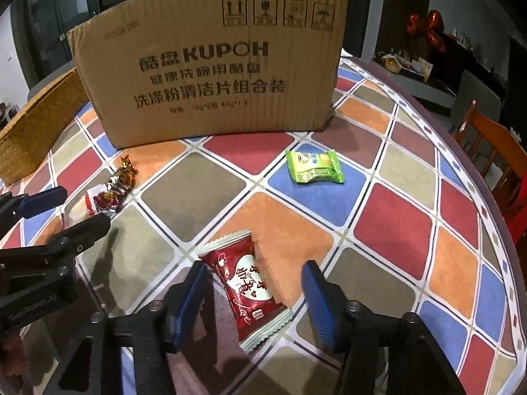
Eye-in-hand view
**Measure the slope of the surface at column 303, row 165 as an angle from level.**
16°.

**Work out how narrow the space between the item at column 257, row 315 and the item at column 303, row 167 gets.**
2.3 inches.

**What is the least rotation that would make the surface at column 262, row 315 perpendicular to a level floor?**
60°.

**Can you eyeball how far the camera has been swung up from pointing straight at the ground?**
37°.

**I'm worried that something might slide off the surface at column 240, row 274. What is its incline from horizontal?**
3°.

